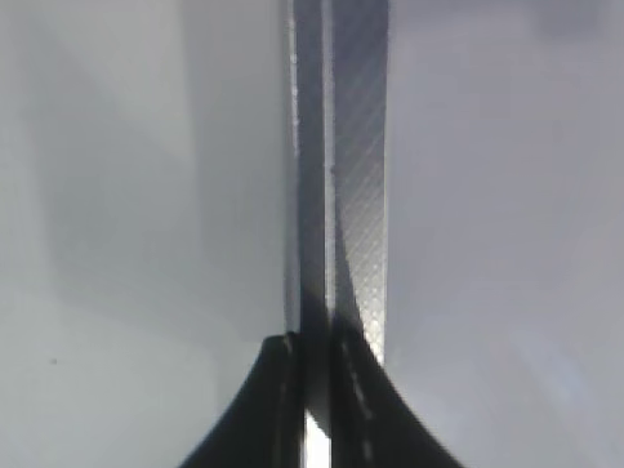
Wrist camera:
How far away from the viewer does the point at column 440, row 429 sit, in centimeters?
The depth is 14.5 cm.
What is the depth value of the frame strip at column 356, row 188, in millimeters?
About 125 mm.
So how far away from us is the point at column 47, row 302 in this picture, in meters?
Estimated at 0.133 m.
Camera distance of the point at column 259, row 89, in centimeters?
About 11.8 cm from the camera.
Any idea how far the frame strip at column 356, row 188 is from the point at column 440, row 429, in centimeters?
I'd say 6.0 cm.
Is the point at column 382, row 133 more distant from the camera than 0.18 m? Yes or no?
No
